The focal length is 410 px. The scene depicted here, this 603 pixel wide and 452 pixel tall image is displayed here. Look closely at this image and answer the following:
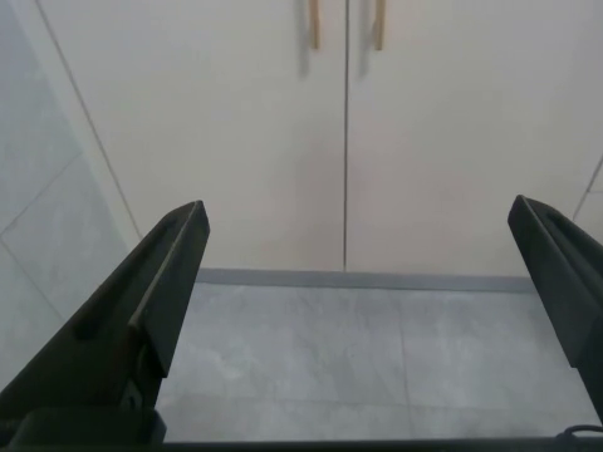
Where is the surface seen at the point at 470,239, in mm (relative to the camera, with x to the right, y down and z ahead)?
(331, 25, 773)

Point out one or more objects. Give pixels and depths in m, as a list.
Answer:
- cabinet doors [344,126]: 0.629 m
- grey floor [357,352]: 0.860 m

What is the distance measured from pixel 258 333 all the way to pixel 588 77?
768mm

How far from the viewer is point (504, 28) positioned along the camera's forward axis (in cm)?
50.6

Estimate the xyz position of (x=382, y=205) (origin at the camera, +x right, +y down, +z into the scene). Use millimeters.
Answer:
(149, -38, 734)

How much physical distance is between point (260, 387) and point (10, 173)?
560 mm

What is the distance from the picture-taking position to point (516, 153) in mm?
631

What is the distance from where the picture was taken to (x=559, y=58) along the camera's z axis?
0.52 m

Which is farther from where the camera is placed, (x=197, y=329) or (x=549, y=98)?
(x=197, y=329)

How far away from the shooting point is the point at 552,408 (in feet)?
2.40

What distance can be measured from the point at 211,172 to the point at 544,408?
759mm

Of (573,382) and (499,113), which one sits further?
(573,382)

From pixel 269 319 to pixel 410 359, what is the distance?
1.068ft

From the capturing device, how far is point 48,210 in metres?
0.63

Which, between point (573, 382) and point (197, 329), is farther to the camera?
point (197, 329)

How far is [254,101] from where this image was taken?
612mm

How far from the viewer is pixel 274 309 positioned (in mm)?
963

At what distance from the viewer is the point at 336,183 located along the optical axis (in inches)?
27.90
